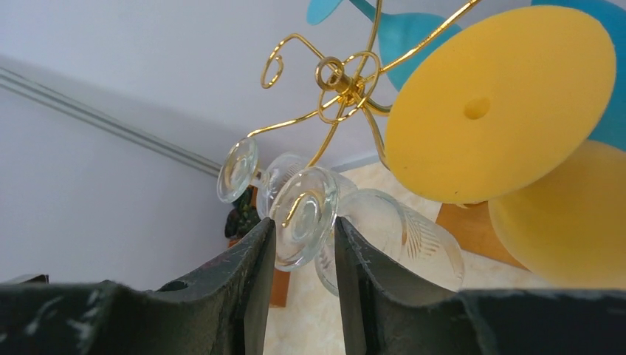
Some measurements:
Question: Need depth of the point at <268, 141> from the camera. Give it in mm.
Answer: 754 millimeters

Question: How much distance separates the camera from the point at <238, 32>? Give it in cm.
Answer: 46.6 centimeters

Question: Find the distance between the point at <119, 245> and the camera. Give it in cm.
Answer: 77.2 centimeters

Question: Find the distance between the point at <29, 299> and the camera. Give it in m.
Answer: 0.032 meters

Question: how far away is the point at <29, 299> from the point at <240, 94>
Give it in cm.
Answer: 60.9 centimeters

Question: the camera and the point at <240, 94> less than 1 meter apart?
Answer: Yep

